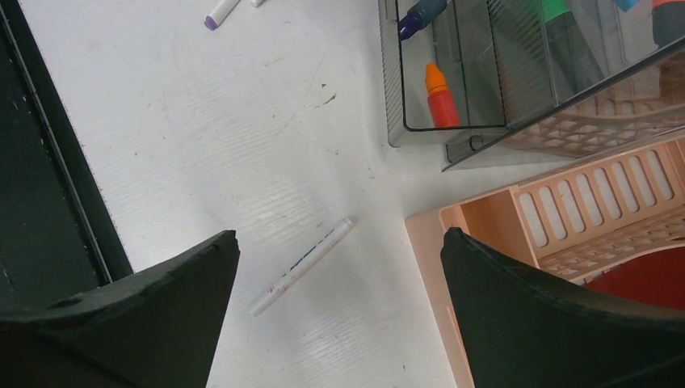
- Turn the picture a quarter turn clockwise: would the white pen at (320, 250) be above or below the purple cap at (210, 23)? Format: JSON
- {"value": "below"}
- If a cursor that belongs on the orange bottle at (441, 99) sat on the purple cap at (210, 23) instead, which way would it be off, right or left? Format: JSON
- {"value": "left"}
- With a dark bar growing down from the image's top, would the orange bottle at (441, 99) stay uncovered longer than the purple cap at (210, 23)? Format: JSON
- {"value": "yes"}
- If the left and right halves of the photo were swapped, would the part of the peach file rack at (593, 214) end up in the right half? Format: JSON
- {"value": "no"}
